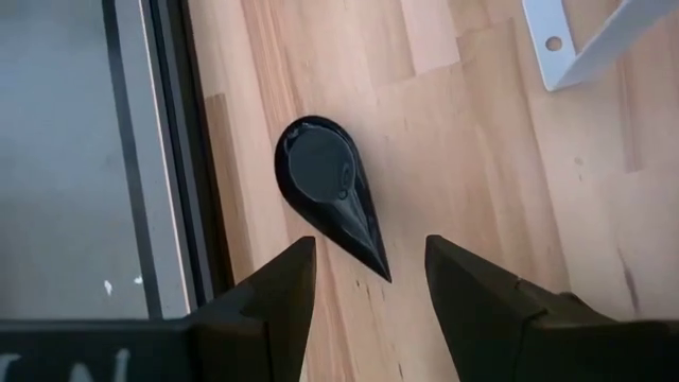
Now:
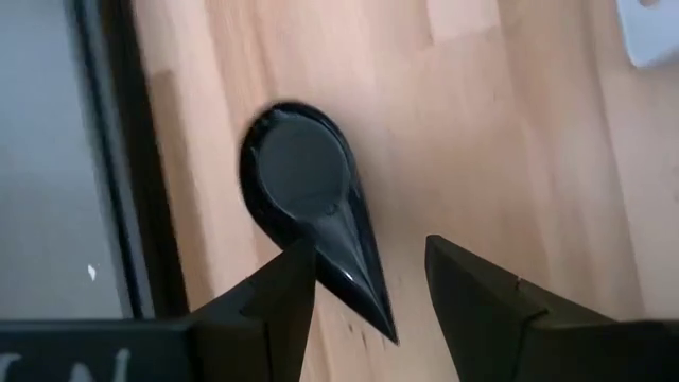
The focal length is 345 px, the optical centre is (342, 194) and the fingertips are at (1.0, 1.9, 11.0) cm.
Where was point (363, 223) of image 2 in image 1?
[367, 204]
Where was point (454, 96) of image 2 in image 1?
[431, 112]
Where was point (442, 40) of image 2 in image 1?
[422, 72]
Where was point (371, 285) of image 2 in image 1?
[373, 241]
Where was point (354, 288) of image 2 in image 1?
[360, 243]
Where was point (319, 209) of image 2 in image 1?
[334, 195]
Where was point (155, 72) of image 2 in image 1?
[209, 94]
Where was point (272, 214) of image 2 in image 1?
[300, 198]
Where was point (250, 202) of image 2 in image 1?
[284, 189]
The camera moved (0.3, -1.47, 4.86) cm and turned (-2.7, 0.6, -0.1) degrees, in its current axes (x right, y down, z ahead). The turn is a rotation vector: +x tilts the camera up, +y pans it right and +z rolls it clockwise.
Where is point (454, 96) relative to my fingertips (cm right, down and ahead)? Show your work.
Match in image 1: (431, 112)
Lens distortion: small
Corrected for the turn = (431, 112) rotated by (2.7, -0.6, 0.1) degrees = (428, 95)
Disparity in x = 428 - 454 = -26 px
Pixels from centre = 428 - 342 = 86 px
Depth = (focal length * move right - pixels from centre * move ahead) / disparity = (345 * 0.3 - 86 * 4.86) / (-26) = (103.5 - 417.96) / (-26) = -314.46 / (-26) = 12.1 cm
Right of the camera = (x - centre x) * depth / focal length = (454 - 342) * 12.1 / 345 = 3.9 cm
Down from the camera = (y - centre y) * depth / focal length = (96 - 194) * 12.1 / 345 = -3.4 cm
Offset = (right, down, depth) - fingertips = (3.9, -3.4, 12.1) - (1.0, 1.9, 11.0) = (2.9, -5.3, 1.1) cm
Between the fingers? no
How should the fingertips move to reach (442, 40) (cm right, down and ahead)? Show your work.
Match in image 1: (422, 72)
Lens distortion: small
Corrected for the turn = (422, 72) rotated by (2.7, -0.6, 0.1) degrees = (420, 54)
Disparity in x = 420 - 442 = -22 px
Pixels from centre = 420 - 342 = 78 px
Depth = (focal length * move right - pixels from centre * move ahead) / disparity = (345 * 0.3 - 78 * 4.86) / (-22) = (103.5 - 379.08) / (-22) = -275.58 / (-22) = 12.5 cm
Right of the camera = (x - centre x) * depth / focal length = (442 - 342) * 12.5 / 345 = 3.6 cm
Down from the camera = (y - centre y) * depth / focal length = (40 - 194) * 12.5 / 345 = -5.6 cm
Offset = (right, down, depth) - fingertips = (3.6, -5.6, 12.5) - (1.0, 1.9, 11.0) = (2.6, -7.5, 1.5) cm
Between the fingers? no
